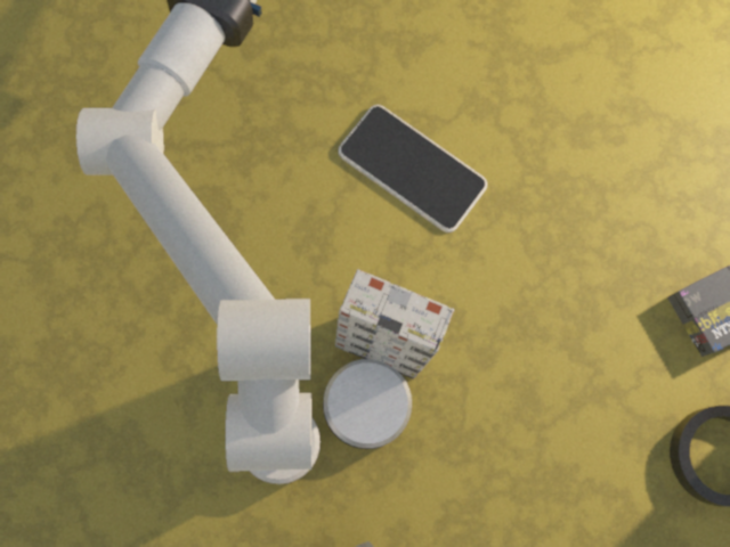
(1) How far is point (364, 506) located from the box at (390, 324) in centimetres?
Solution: It comes to 23.4 cm.
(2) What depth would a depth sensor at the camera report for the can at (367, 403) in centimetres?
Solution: 83.0 cm or so.
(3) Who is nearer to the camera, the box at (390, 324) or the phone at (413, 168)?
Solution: It looks like the box is nearer.
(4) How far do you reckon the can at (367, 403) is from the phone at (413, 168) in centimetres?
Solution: The distance is about 25.8 cm.
